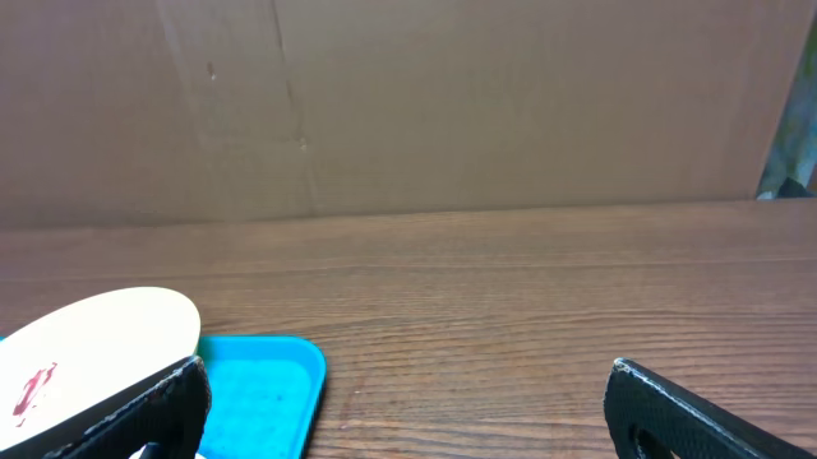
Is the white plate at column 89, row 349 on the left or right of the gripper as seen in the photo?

Left, no doubt.

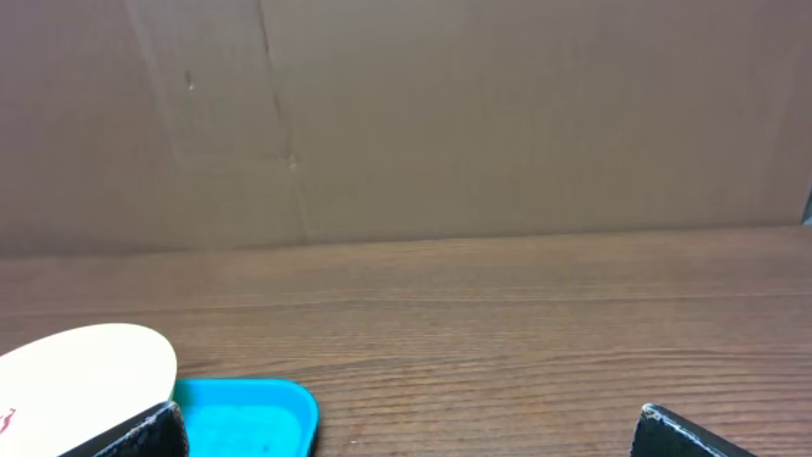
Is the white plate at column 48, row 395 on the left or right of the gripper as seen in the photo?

Left, no doubt.

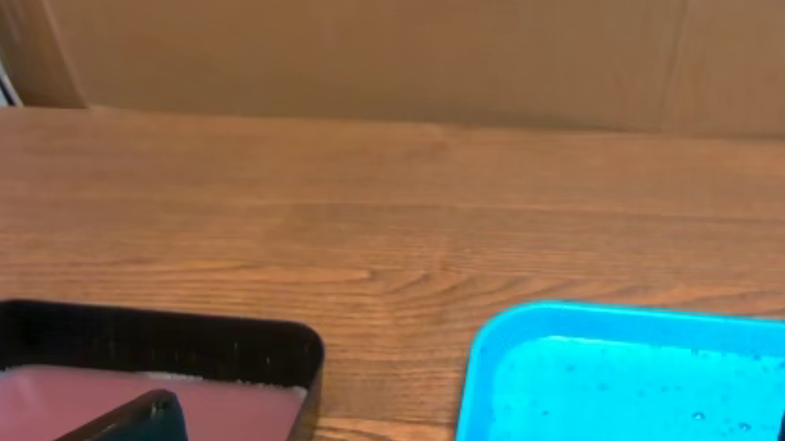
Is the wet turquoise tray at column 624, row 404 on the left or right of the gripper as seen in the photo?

Right, no doubt.

